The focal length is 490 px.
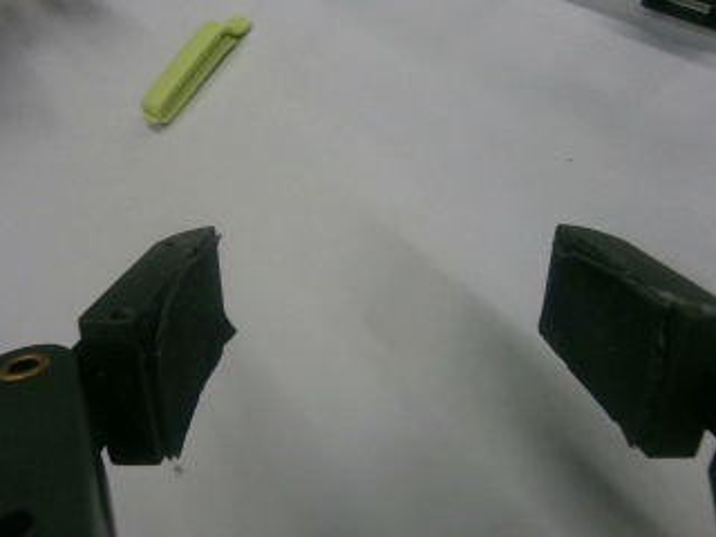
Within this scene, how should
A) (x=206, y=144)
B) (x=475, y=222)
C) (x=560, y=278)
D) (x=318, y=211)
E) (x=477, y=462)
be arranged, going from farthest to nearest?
(x=206, y=144) → (x=318, y=211) → (x=475, y=222) → (x=477, y=462) → (x=560, y=278)

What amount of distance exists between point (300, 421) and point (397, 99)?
0.393 ft

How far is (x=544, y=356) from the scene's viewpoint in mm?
126

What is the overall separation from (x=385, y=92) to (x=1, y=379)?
158 millimetres

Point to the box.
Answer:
[699, 10]

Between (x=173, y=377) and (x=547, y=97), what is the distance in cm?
14.6

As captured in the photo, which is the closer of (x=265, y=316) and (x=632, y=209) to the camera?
(x=632, y=209)

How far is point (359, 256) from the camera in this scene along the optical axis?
0.157 m

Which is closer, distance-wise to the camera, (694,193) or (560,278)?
(560,278)

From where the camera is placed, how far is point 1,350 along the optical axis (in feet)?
0.617

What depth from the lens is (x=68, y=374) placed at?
0.064 meters

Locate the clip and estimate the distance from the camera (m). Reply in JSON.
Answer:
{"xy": [191, 68], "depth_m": 0.213}

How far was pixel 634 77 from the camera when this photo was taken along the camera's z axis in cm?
15.6

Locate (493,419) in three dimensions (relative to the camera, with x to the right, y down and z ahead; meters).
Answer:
(0.034, 0.038, 0.123)

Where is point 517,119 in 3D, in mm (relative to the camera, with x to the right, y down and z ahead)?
(53, -49, 162)

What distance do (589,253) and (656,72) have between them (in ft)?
0.347

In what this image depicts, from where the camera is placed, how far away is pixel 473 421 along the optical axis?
0.124m

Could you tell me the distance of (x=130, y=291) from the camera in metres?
0.073

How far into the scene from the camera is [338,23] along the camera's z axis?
0.212 m
